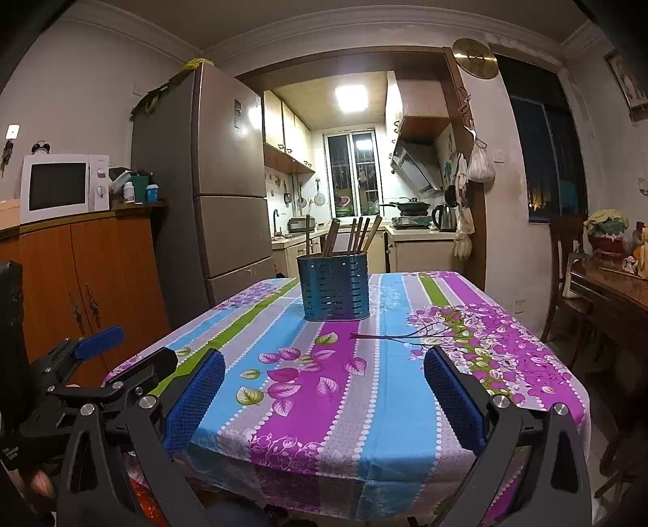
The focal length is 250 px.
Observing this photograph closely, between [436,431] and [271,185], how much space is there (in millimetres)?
3059

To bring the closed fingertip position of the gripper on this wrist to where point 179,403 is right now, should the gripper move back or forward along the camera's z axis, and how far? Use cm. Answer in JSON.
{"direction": "back", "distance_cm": 6.0}

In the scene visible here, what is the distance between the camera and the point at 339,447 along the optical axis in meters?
0.203

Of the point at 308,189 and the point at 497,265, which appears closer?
the point at 497,265

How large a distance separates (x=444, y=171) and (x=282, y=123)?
1658 millimetres

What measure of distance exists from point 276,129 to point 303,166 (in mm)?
925

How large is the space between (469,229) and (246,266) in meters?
1.318

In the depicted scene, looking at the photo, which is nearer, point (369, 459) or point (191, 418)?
point (191, 418)

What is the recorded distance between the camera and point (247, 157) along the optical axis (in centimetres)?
117.2

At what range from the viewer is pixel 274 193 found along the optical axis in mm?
2968

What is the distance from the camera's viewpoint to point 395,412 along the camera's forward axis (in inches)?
9.66

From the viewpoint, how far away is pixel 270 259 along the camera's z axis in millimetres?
1434

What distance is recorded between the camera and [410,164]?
2.336 meters

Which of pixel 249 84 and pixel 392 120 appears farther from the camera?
pixel 392 120

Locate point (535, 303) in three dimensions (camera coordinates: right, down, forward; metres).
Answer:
(1.495, 0.189, 1.268)

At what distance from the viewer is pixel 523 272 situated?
125.3cm

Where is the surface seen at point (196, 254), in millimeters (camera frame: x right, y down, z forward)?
(-532, -90, 957)

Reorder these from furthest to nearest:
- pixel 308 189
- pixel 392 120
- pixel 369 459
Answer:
1. pixel 308 189
2. pixel 392 120
3. pixel 369 459

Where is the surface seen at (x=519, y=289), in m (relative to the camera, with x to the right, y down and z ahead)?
(1.316, 0.088, 1.281)

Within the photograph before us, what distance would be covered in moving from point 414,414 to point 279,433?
150 mm

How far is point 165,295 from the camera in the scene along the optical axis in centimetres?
107.5

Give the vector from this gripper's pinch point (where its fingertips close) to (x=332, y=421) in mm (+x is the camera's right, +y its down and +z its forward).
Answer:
(10, 125, 115)

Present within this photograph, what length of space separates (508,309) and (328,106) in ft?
9.153

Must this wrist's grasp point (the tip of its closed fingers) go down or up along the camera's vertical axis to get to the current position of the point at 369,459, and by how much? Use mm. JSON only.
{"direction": "down", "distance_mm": 135}

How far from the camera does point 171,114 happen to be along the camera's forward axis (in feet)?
2.794

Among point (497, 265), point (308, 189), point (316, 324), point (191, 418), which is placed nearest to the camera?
point (191, 418)

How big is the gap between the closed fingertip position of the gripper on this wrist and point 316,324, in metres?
0.400
